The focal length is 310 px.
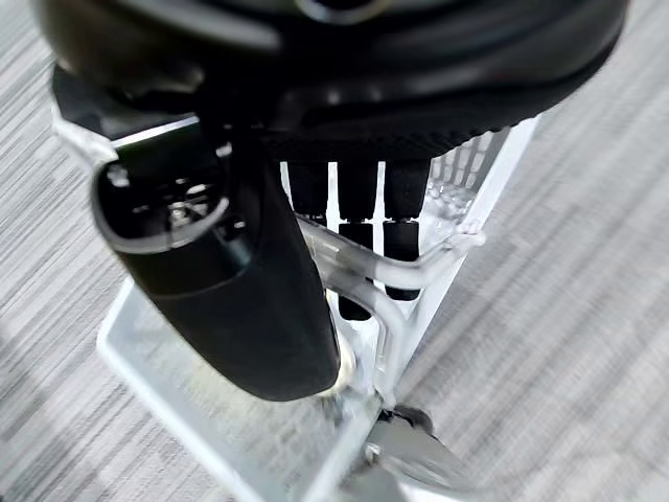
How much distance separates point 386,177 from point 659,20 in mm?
1001

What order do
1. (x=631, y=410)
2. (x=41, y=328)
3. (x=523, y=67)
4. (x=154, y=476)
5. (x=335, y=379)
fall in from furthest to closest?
(x=41, y=328)
(x=154, y=476)
(x=631, y=410)
(x=335, y=379)
(x=523, y=67)

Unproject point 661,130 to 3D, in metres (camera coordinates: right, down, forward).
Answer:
(0.634, -0.251, 0.603)

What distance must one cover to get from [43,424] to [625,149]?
1.339 metres

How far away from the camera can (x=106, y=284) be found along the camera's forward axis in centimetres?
76.3

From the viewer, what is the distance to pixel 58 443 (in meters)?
0.674

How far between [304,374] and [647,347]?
0.703 metres

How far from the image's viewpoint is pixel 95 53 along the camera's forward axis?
0.144 ft

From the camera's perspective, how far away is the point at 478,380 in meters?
0.559

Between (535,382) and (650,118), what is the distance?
1.846 ft

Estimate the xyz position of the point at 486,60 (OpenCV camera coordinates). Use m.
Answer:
(0.024, -0.032, 0.050)

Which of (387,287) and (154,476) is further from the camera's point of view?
(154,476)

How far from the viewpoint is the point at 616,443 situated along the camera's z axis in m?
0.499

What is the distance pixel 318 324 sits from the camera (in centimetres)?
7.4

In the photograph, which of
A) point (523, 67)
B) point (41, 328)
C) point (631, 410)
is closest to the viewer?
point (523, 67)

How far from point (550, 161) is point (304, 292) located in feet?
2.434

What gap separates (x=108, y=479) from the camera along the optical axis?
0.635 m

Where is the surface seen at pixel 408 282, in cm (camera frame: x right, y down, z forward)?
(2.7, 0.8, 11.6)

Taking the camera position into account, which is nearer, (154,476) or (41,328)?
(154,476)

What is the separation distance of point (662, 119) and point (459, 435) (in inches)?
28.24

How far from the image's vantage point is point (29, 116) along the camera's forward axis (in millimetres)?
981

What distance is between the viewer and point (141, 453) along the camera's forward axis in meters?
0.637

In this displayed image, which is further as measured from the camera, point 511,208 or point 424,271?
point 511,208
